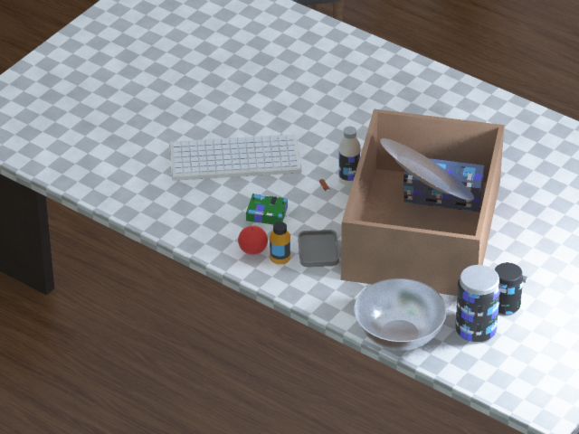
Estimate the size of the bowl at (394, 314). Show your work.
Real span ≈ 19.1 cm
Endpoints: (355, 314), (445, 314)
Apparent span = 445 − 355 = 90 px
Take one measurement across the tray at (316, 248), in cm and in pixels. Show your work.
Real span ≈ 8.7 cm
Endpoints: (298, 249), (337, 247)
Apparent span = √((337 − 298)² + (249 − 247)²) = 39 px
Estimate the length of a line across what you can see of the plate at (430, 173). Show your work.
Real span ≈ 23.6 cm
Endpoints: (380, 140), (469, 199)
Apparent span = √((469 − 380)² + (199 − 140)²) = 107 px
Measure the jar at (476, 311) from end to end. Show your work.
Real span ≈ 16.6 cm
Endpoints: (475, 341), (480, 265)
Apparent span = √((480 − 475)² + (341 − 265)²) = 76 px
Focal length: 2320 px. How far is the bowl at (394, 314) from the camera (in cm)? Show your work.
Distance = focal length × real span / apparent span = 2320 × 19.1 / 90 = 492.4 cm
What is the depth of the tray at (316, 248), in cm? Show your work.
Distance = focal length × real span / apparent span = 2320 × 8.7 / 39 = 517.5 cm
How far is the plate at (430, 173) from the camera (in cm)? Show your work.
Distance = focal length × real span / apparent span = 2320 × 23.6 / 107 = 511.7 cm
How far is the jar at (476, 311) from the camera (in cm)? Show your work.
Distance = focal length × real span / apparent span = 2320 × 16.6 / 76 = 506.7 cm
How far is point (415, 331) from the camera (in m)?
4.985
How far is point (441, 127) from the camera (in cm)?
527.9
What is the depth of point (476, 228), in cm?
523.9
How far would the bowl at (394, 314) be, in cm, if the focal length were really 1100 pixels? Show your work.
Distance = focal length × real span / apparent span = 1100 × 19.1 / 90 = 233.4 cm
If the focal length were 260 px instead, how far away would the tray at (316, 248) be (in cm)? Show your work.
Distance = focal length × real span / apparent span = 260 × 8.7 / 39 = 58.0 cm
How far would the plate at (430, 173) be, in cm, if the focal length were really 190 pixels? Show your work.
Distance = focal length × real span / apparent span = 190 × 23.6 / 107 = 41.9 cm
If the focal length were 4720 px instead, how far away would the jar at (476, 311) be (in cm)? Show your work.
Distance = focal length × real span / apparent span = 4720 × 16.6 / 76 = 1030.9 cm
